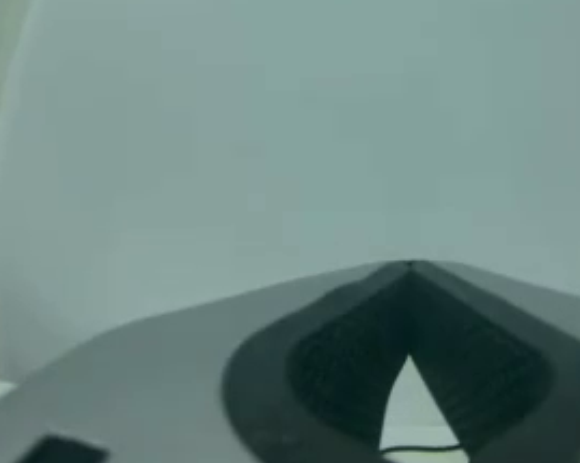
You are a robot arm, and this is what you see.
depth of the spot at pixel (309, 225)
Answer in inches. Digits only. 15.2
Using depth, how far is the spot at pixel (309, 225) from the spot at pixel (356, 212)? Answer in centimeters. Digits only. 5.6
